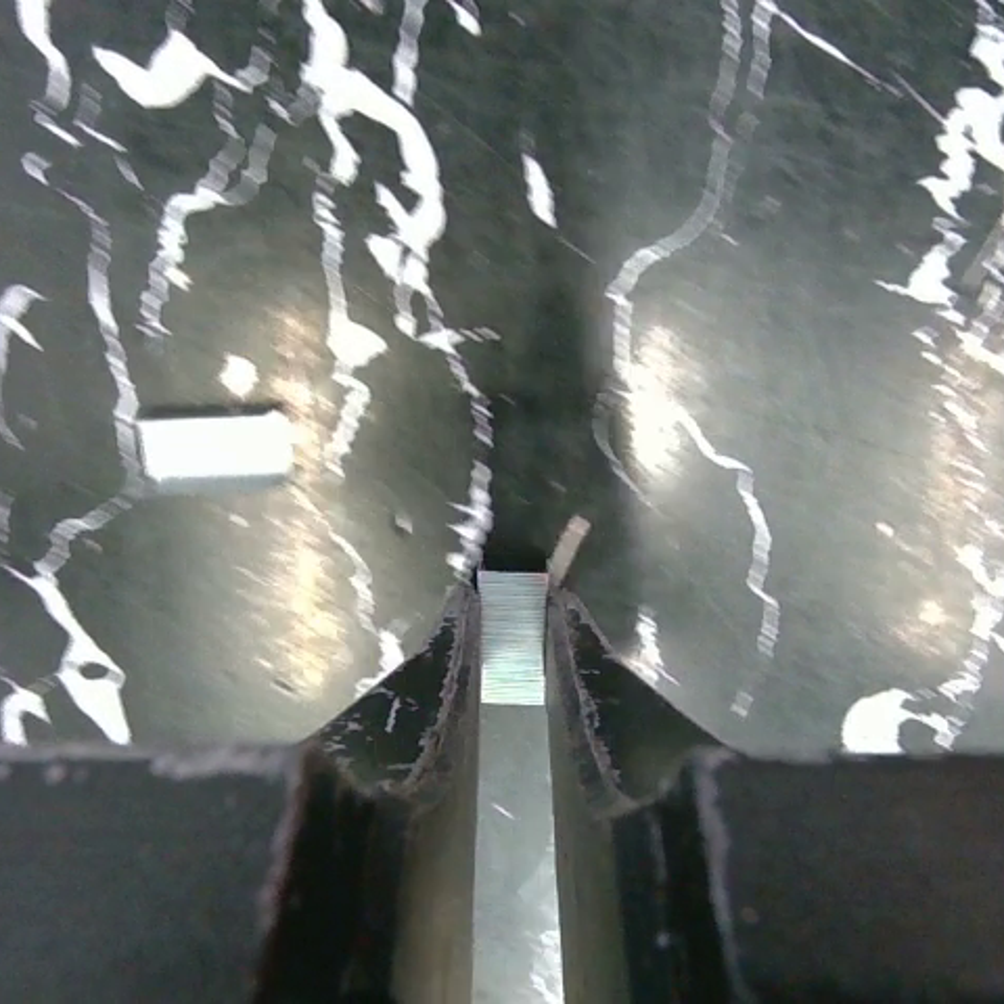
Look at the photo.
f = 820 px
In the real world, the longest dimension of the tiny staple fragment @ (235, 448) is about 3 cm.
The depth of the tiny staple fragment @ (235, 448) is 14 cm.
